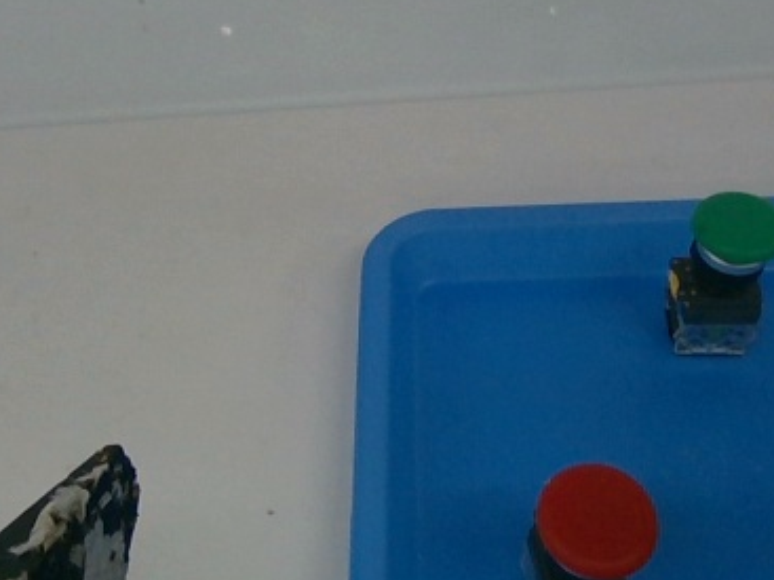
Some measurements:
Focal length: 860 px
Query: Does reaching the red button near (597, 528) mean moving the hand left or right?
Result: Right.
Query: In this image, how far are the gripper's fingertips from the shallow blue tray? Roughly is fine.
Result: 30 centimeters.
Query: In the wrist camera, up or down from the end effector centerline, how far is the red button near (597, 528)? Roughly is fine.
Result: 13 centimeters down.
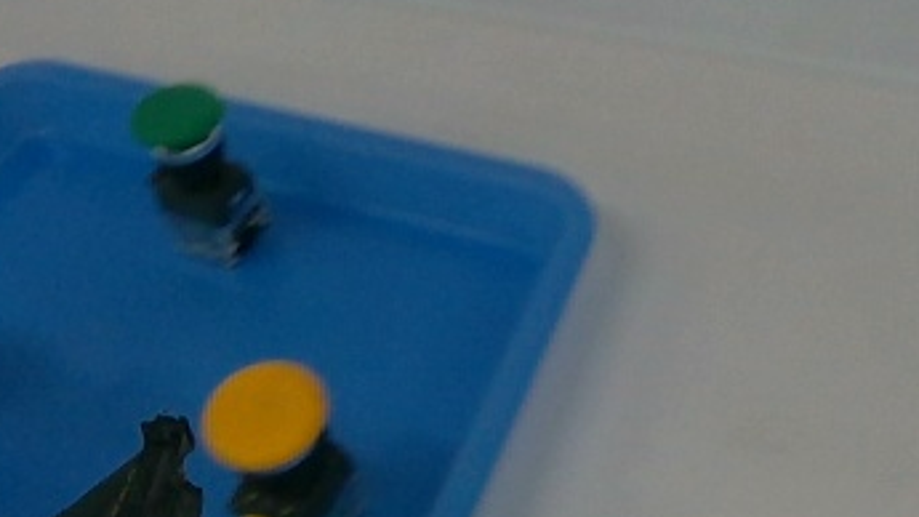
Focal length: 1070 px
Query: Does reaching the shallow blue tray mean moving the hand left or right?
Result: Left.
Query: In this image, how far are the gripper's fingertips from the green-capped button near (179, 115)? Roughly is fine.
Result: 36 centimeters.
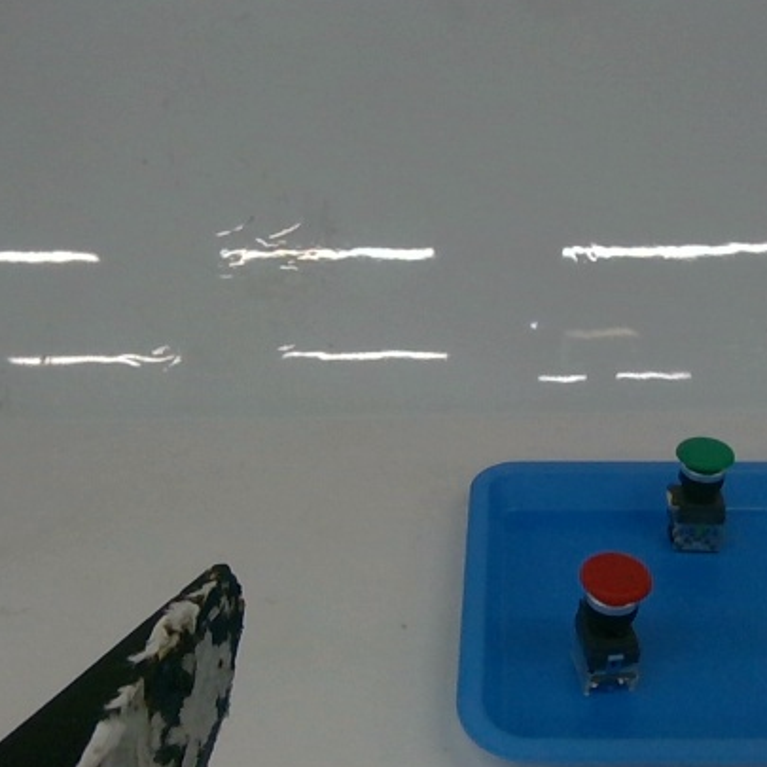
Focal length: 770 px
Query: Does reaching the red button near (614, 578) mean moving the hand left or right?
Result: Right.
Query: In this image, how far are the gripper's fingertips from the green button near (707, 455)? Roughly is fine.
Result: 42 centimeters.
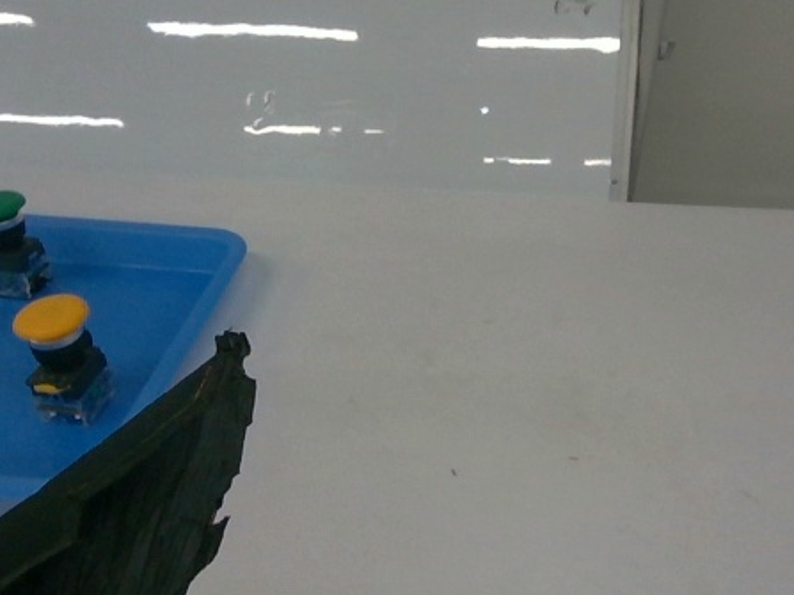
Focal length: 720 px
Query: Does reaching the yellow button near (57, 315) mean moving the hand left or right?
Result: Left.
